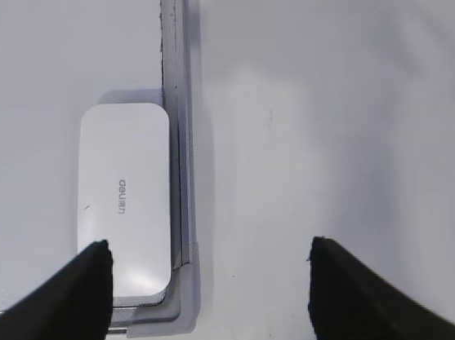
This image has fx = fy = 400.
> fingers to the eraser at <126, 209> how far
I need it in centimeters.
15.5
